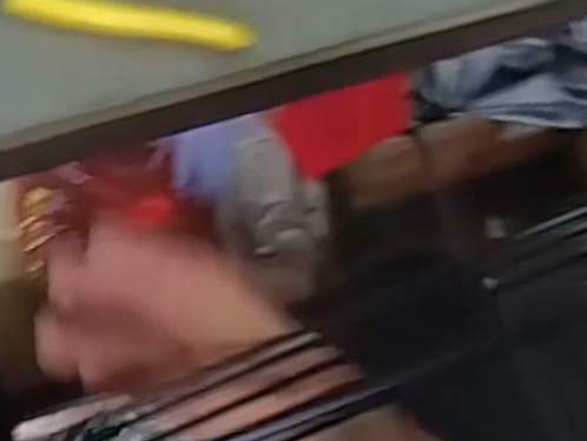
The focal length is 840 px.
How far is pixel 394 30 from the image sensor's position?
1.271 ft

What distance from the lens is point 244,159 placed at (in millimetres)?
1134

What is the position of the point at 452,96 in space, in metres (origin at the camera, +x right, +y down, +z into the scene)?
(0.191, -0.150, 1.021)

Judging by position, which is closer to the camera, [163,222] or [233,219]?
[163,222]

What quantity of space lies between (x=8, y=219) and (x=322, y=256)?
403 millimetres

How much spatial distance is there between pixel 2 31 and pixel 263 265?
0.779 m

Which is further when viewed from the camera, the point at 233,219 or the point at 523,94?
the point at 233,219

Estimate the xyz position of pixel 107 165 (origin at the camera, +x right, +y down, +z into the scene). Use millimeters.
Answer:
(-227, -67, 1019)

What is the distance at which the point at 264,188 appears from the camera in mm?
1150

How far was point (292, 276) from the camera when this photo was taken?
1124 millimetres

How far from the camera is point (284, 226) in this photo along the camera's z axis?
110.4cm

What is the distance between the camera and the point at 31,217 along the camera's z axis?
1.014 metres

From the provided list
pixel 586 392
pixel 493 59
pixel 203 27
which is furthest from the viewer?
pixel 586 392

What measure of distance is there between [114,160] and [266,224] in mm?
220

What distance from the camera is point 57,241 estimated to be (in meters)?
1.023

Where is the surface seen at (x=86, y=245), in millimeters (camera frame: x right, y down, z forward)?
(-252, 31, 1020)

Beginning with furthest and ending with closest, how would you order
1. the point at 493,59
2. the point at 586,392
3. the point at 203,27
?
1. the point at 586,392
2. the point at 493,59
3. the point at 203,27

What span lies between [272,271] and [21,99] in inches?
30.96

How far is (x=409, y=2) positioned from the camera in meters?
0.392

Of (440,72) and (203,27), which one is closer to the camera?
(203,27)

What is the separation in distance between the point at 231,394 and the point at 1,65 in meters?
0.193

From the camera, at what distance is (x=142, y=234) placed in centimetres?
100.5

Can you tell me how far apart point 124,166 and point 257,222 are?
208 millimetres
